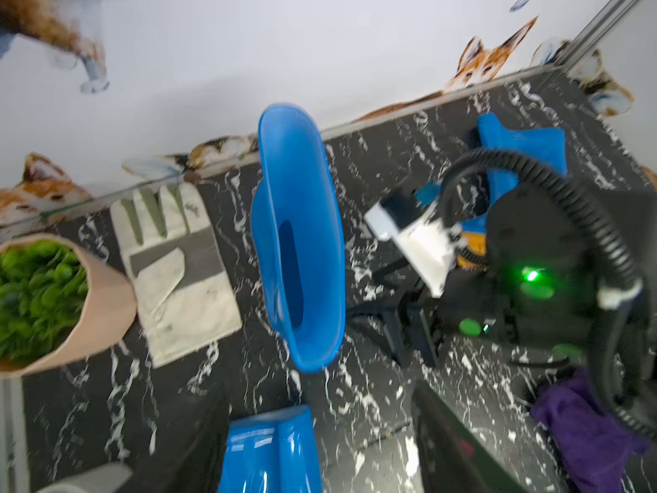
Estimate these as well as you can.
<question>If you stretched a string from the beige-and-white work glove seen at (175, 272) straight to point (41, 232), how long would it be (mm)?</question>
<answer>~236 mm</answer>
<question>If you stretched a string from point (127, 103) straight to point (548, 243), how long would it be (mm)?</question>
<answer>~460 mm</answer>
<question>If you stretched a string from point (78, 434) straight to point (93, 64), how long would it be (mm)?</question>
<answer>~427 mm</answer>
<question>If you stretched a string from point (562, 117) straight to point (62, 241), how long would it be (mm)?</question>
<answer>~868 mm</answer>
<question>In this photo, does the beige-and-white work glove seen at (175, 272) lie less than 200 mm from the point the shot was taken from? Reply YES or NO.</question>
<answer>NO</answer>
<question>I'm trying to figure out if point (93, 64) or point (127, 103) is closer to the camera. Which?</question>
<answer>point (93, 64)</answer>
<question>What distance is point (41, 232) from the camera at (mm)?</question>
<answer>~429 mm</answer>
